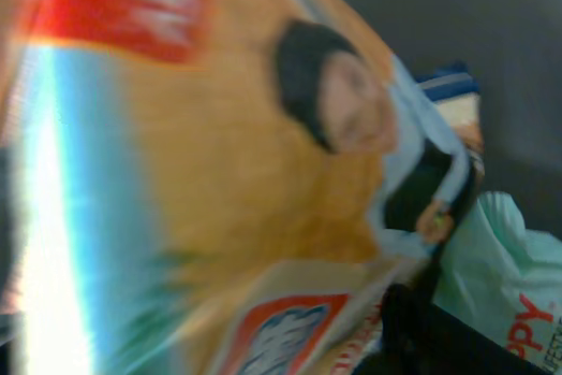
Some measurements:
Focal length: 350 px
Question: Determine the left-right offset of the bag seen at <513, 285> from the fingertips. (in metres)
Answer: Roughly 0.068 metres to the right.

